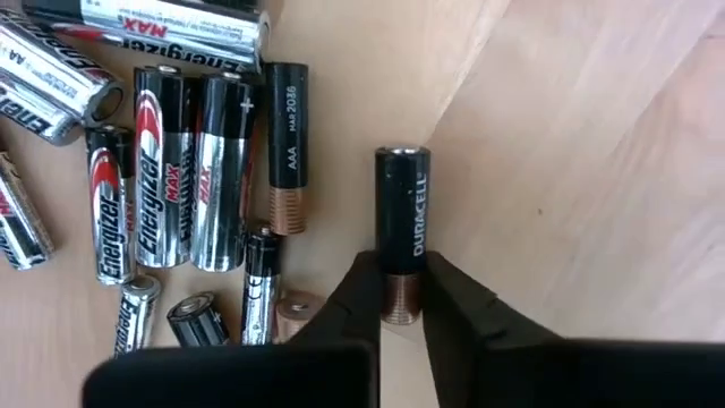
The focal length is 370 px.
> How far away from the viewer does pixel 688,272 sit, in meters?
~0.115 m
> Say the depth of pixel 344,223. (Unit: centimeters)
~10.7 cm
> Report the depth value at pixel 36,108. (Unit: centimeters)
~8.4 cm
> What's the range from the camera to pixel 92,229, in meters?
~0.095 m
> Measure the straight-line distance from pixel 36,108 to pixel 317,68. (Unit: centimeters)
~6.5 cm
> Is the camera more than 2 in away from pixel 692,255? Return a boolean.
True
